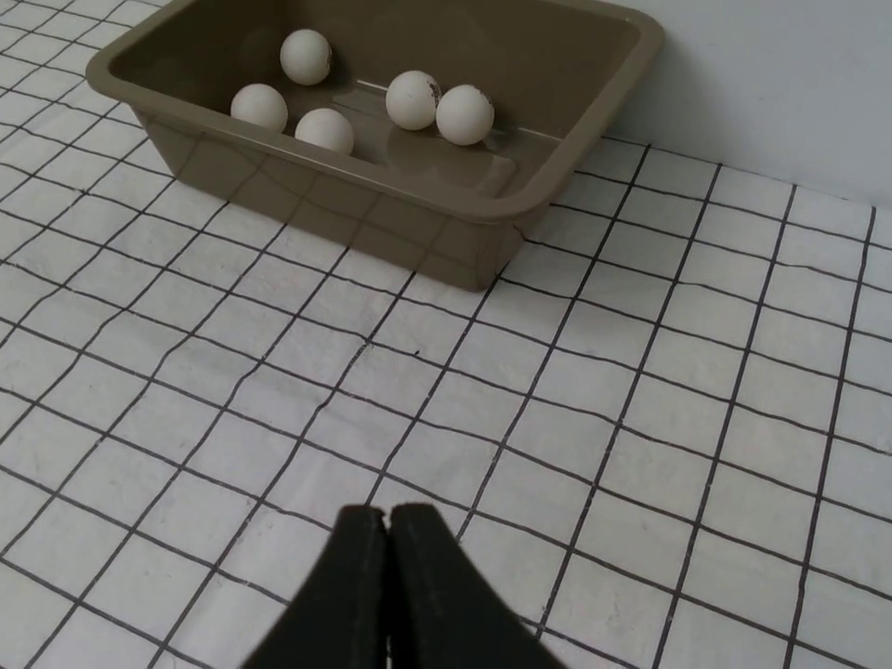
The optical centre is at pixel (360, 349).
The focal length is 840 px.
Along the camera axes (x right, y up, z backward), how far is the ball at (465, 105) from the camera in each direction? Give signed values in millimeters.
(73, 170, -588)
